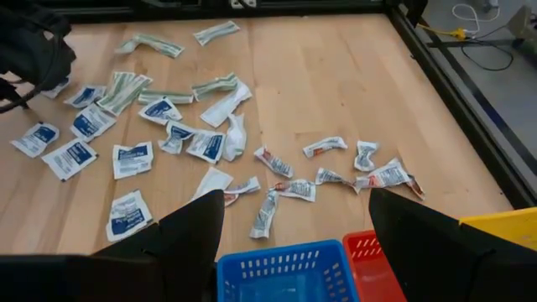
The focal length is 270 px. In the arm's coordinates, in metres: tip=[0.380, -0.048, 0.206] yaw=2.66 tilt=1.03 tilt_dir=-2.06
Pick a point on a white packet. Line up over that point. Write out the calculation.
White packet: pixel (42, 134)
Spot straight below the gripper: (278, 297)
Error right in the image ≈ -0.321 m
Error up in the image ≈ 0.196 m
Image right, in the arm's axes = (cos(yaw), sin(yaw)) = (cos(2.66), sin(2.66)) = (-0.886, 0.463)
Image up, in the arm's axes = (-sin(yaw), cos(yaw)) = (-0.463, -0.886)
Move = error right × image right + error up × image up = -0.321 × (-0.886, 0.463) + 0.196 × (-0.463, -0.886) = (0.194, -0.322) m
Target = tip + move = (0.380, -0.048) + (0.194, -0.322) = (0.574, -0.370) m
Distance to move = √(0.194² + (-0.322)²) = 0.376 m
Lined up before the move (within 0.02 m)? 0.376 ≥ 0.02, so no
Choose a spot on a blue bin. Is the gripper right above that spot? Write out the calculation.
Blue bin: pixel (299, 273)
Spot straight below the gripper: (278, 297)
Error right in the image ≈ 0.020 m
Error up in the image ≈ 0.022 m
Image right, in the arm's axes = (cos(yaw), sin(yaw)) = (cos(2.66), sin(2.66)) = (-0.886, 0.463)
Image up, in the arm's axes = (-sin(yaw), cos(yaw)) = (-0.463, -0.886)
Move = error right × image right + error up × image up = 0.020 × (-0.886, 0.463) + 0.022 × (-0.463, -0.886) = (-0.028, -0.010) m
Target = tip + move = (0.380, -0.048) + (-0.028, -0.010) = (0.352, -0.058) m
Distance to move = √((-0.028)² + (-0.010)²) = 0.030 m
Lined up (within 0.02 m)? 0.030 ≥ 0.02, so no
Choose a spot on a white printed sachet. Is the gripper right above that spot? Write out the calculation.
White printed sachet: pixel (129, 219)
Spot straight below the gripper: (278, 297)
Error right in the image ≈ -0.168 m
Error up in the image ≈ 0.078 m
Image right, in the arm's axes = (cos(yaw), sin(yaw)) = (cos(2.66), sin(2.66)) = (-0.886, 0.463)
Image up, in the arm's axes = (-sin(yaw), cos(yaw)) = (-0.463, -0.886)
Move = error right × image right + error up × image up = -0.168 × (-0.886, 0.463) + 0.078 × (-0.463, -0.886) = (0.113, -0.147) m
Target = tip + move = (0.380, -0.048) + (0.113, -0.147) = (0.493, -0.195) m
Distance to move = √(0.113² + (-0.147)²) = 0.185 m
Lined up (within 0.02 m)? 0.185 ≥ 0.02, so no
